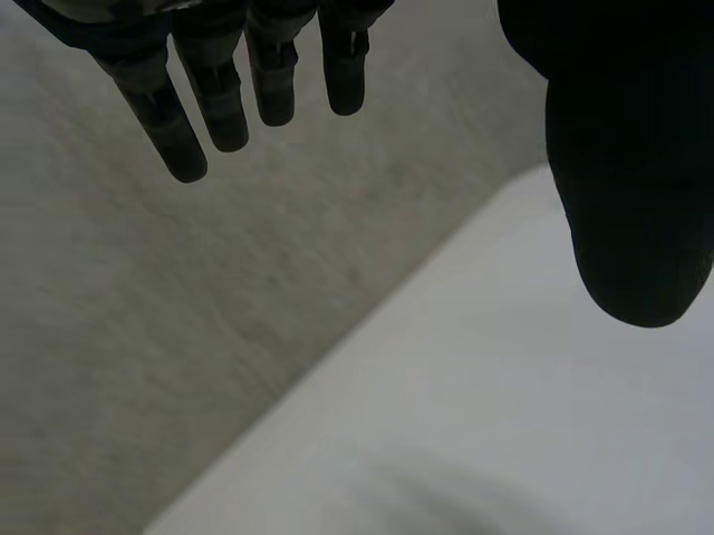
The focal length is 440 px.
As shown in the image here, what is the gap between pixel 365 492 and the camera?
14.36 inches

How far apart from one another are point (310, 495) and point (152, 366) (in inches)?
11.99

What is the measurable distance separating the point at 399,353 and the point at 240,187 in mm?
343

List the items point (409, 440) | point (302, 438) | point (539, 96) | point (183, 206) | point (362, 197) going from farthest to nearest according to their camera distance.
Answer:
point (539, 96) > point (362, 197) > point (183, 206) > point (302, 438) > point (409, 440)

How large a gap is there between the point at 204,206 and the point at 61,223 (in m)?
0.177

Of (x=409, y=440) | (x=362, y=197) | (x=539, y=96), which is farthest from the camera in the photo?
(x=539, y=96)

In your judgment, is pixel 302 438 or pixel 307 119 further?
pixel 307 119

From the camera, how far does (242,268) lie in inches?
25.64

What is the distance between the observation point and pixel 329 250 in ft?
2.358

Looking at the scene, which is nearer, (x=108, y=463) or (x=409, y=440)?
(x=409, y=440)

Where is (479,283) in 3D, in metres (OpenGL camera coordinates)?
(0.160, -0.016, -0.579)

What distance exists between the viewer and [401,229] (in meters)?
0.788

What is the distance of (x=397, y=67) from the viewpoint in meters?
0.810

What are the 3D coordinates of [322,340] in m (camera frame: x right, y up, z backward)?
(-0.056, -0.111, -0.702)

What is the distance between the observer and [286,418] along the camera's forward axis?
0.593m

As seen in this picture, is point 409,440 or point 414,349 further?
point 414,349

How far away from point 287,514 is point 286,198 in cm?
44.8

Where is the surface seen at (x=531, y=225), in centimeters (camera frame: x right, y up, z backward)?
(25.3, 6.7, -63.7)

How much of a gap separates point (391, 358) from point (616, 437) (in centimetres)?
30.6

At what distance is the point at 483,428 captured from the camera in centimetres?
34.5

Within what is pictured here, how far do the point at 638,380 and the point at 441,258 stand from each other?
0.488 metres

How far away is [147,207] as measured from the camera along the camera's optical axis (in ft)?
1.959

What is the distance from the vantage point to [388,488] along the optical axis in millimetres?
352
